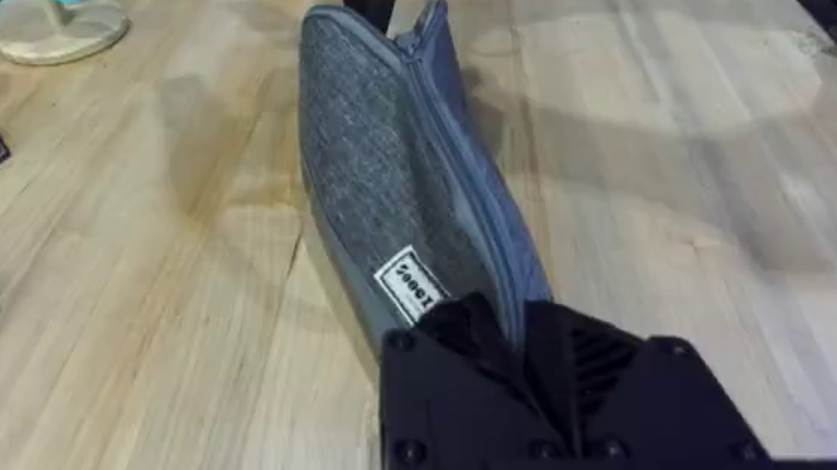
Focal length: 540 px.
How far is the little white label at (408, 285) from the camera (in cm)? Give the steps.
Real size ≈ 1.9 cm
Edges: (392, 298), (429, 270)
Size in the image = √((429 − 392)² + (298 − 270)²) = 46 px
Depth = focal length × real size ÷ size in the image = 540 × 1.9 ÷ 46 = 22.3 cm
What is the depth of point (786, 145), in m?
0.341
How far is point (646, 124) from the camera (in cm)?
35.7
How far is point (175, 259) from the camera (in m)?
0.287
